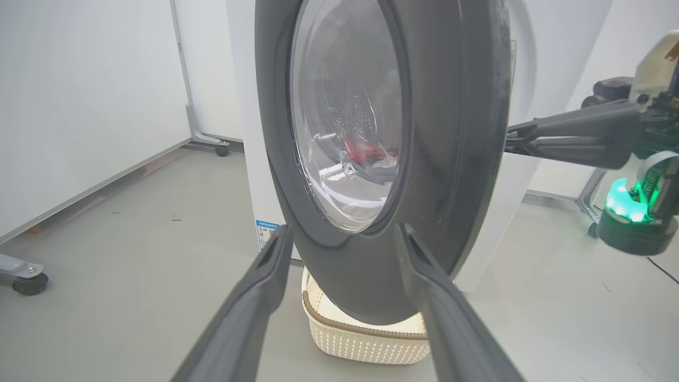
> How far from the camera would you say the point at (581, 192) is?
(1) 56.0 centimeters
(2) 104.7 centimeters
(2)
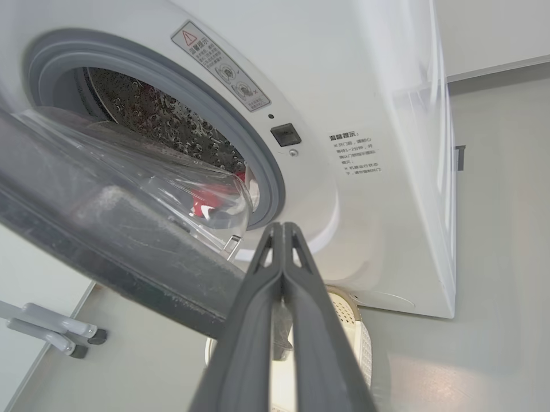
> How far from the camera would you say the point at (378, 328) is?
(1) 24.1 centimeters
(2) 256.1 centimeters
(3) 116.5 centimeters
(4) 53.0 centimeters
(4)
